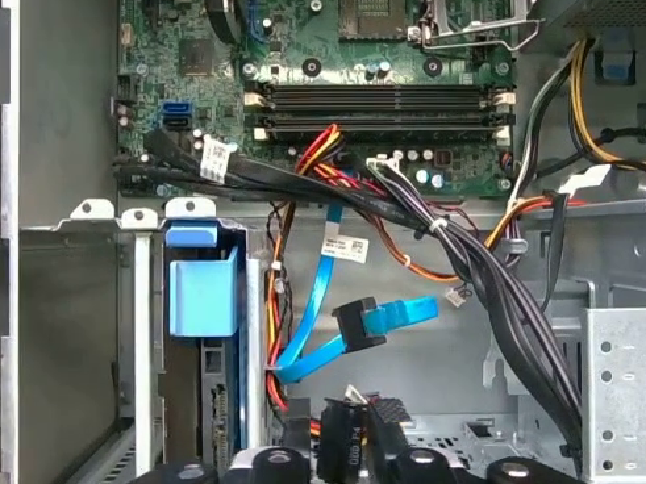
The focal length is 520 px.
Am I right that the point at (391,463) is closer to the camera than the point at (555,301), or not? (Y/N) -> Y
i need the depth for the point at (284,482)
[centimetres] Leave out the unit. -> 10.6
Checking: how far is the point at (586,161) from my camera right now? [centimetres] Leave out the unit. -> 33.3
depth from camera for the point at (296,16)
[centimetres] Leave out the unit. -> 32.1
